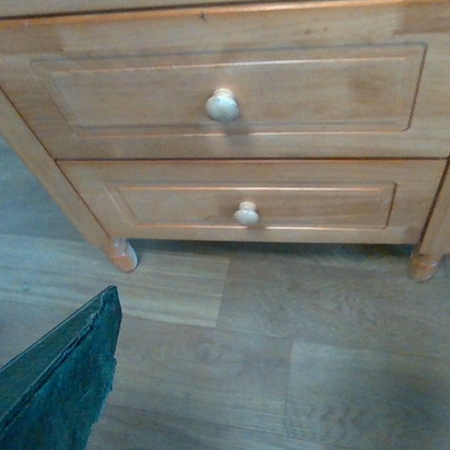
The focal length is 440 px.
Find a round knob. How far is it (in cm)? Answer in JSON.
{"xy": [221, 106], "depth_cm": 33.0}
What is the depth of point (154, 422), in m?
0.516
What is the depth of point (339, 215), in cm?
46.3
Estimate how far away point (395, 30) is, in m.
0.285
